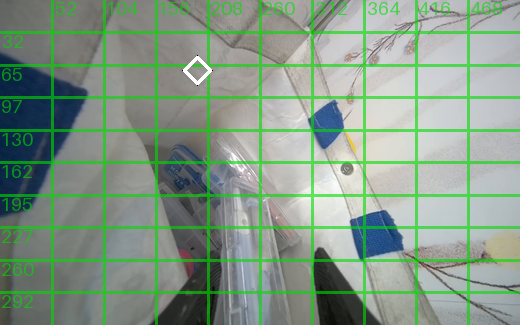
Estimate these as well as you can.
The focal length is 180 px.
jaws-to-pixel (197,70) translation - Left 0.05 m, up 0.08 m, forward 0.07 m
